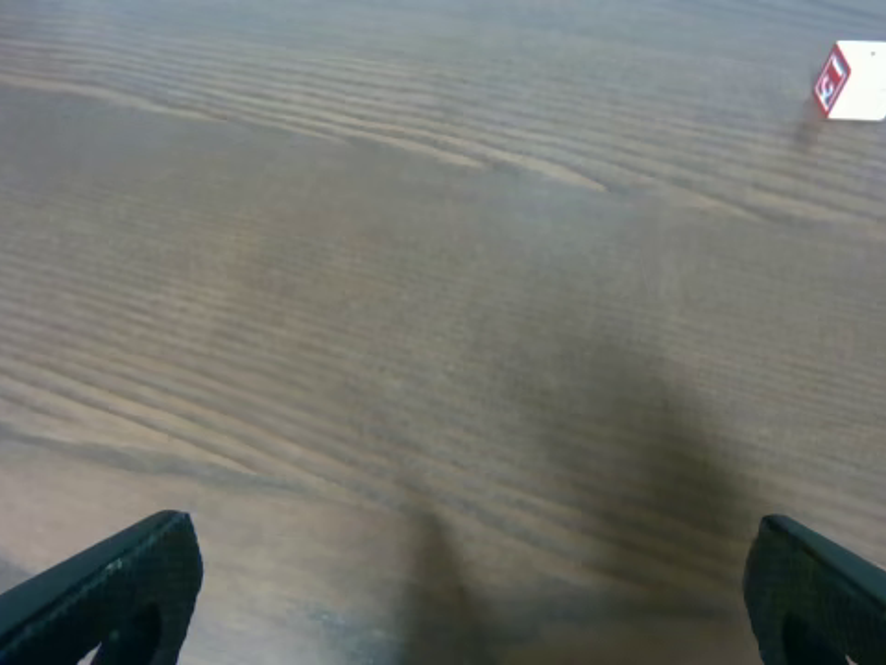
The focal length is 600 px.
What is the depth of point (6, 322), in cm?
25.0
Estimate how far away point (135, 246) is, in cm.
27.5
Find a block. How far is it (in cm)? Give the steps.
Position in the image: (862, 76)
Endpoints: (860, 118), (864, 41)
Apparent size = sqrt((864 - 860)^2 + (118 - 41)^2) = 77 px
True size ≈ 3.9 cm
Distance = focal length * true size / apparent size = 600 * 3.9 / 77 = 30.4 cm
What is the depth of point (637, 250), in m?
0.271
